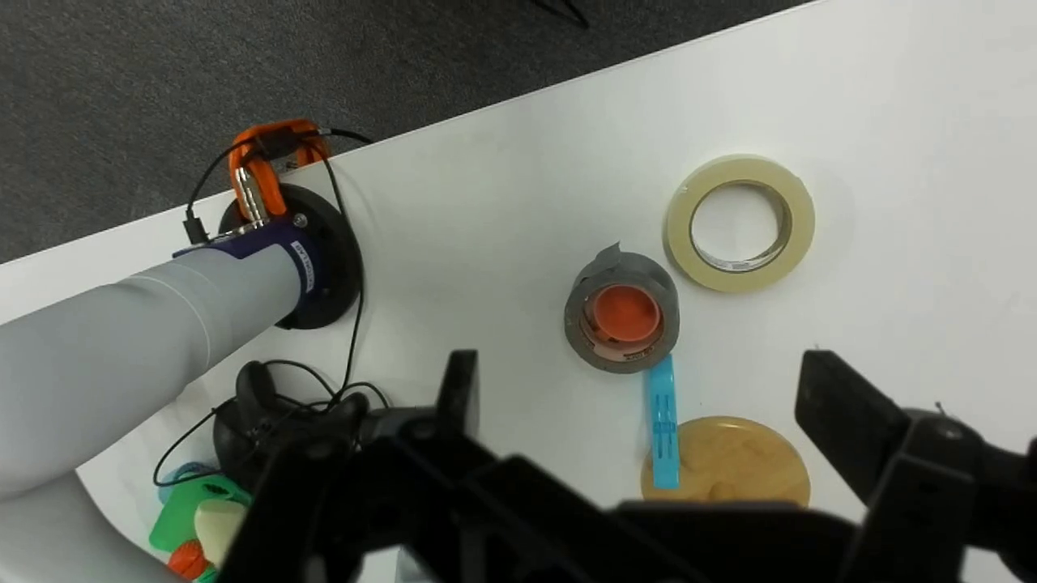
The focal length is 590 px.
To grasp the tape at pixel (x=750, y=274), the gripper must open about 12.0 cm.
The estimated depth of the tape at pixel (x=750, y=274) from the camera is 52.6 cm.
